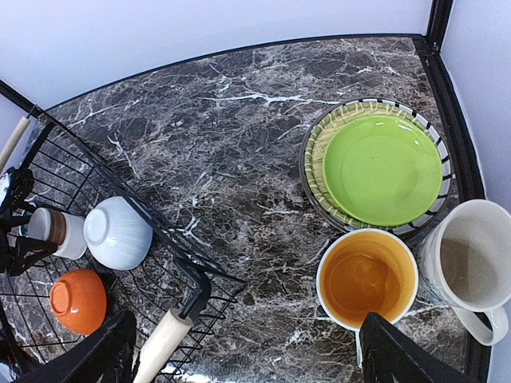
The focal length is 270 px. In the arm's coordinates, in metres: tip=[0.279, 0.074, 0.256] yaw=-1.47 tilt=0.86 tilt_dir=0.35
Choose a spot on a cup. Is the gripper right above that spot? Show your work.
Cup: pixel (464, 261)
Going straight down, the gripper lands at: (306, 304)
Offset right in the picture ≈ 0.195 m
Offset up in the picture ≈ 0.028 m
Picture right, in the arm's axes = (cos(yaw), sin(yaw)) = (cos(-1.47), sin(-1.47)) = (0.101, -0.995)
Picture up, in the arm's axes = (-sin(yaw), cos(yaw)) = (0.995, 0.101)
Move = offset right × picture right + offset up × picture up = 0.195 × (0.101, -0.995) + 0.028 × (0.995, 0.101) = (0.048, -0.191) m
Target = tip + move = (0.279, 0.074) + (0.048, -0.191) = (0.327, -0.117) m
Distance to move = √(0.048² + (-0.191)²) = 0.197 m
Lined up (within 0.02 m)? 0.197 ≥ 0.02, so no
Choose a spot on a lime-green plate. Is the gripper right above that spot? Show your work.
Lime-green plate: pixel (382, 165)
Going straight down, the gripper lands at: (306, 304)
Offset right in the picture ≈ 0.108 m
Offset up in the picture ≈ 0.157 m
Picture right, in the arm's axes = (cos(yaw), sin(yaw)) = (cos(-1.47), sin(-1.47)) = (0.101, -0.995)
Picture up, in the arm's axes = (-sin(yaw), cos(yaw)) = (0.995, 0.101)
Move = offset right × picture right + offset up × picture up = 0.108 × (0.101, -0.995) + 0.157 × (0.995, 0.101) = (0.167, -0.092) m
Target = tip + move = (0.279, 0.074) + (0.167, -0.092) = (0.446, -0.018) m
Distance to move = √(0.167² + (-0.092)²) = 0.191 m
Lined up (within 0.02 m)? 0.191 ≥ 0.02, so no
